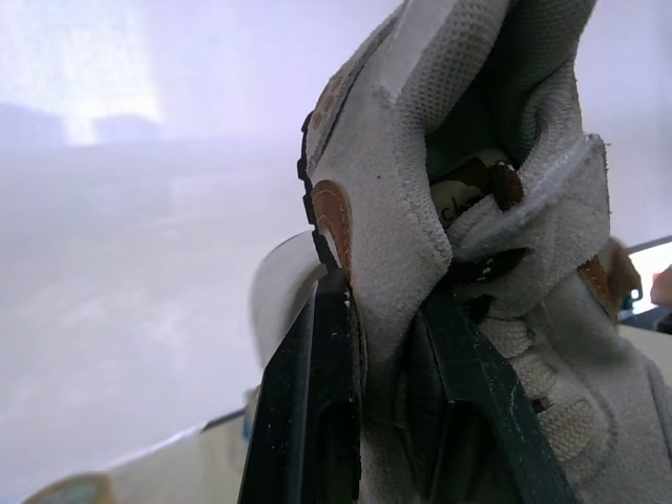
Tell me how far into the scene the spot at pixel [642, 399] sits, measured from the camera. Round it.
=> Depth: 0.09 m.
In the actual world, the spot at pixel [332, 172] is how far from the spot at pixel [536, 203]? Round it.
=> That's roughly 0.04 m.
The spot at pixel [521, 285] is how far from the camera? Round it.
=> I'd estimate 0.08 m.
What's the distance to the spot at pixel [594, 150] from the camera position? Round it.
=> I'd say 0.07 m.
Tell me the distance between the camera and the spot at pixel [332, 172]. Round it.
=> Close to 0.09 m.
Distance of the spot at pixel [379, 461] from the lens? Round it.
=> 0.08 m from the camera.
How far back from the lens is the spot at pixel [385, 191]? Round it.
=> 0.07 m from the camera.
